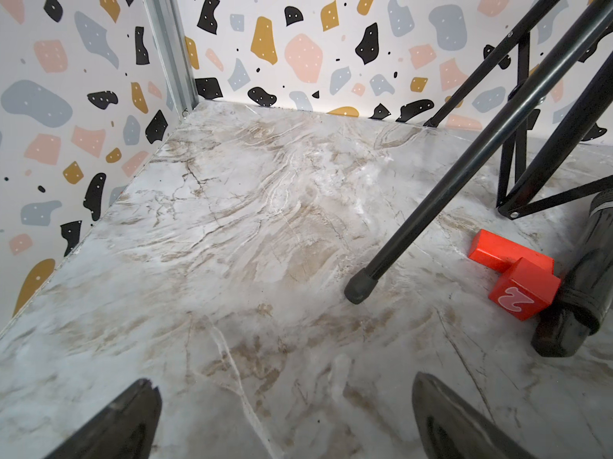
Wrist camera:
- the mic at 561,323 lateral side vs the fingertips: right
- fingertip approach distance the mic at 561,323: 75 millimetres
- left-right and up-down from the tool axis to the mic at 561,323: right: 191 millimetres, down: 41 millimetres
